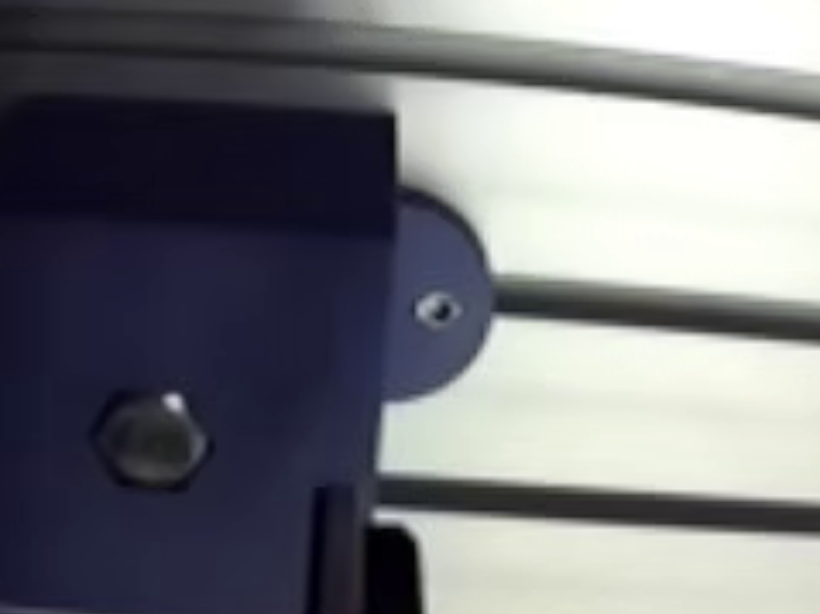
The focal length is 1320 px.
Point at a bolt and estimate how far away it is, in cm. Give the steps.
Position in the image: (152, 440)
Edge pixels: (124, 398), (179, 486)
Span in pixels = √((179 - 124)² + (486 - 398)²) = 104 px
Real span ≈ 1.7 cm
Depth = focal length × real span / span in pixels = 1320 × 1.7 / 104 = 21.6 cm
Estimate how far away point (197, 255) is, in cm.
19.6
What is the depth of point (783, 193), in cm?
26.1
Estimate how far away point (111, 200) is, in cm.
20.3
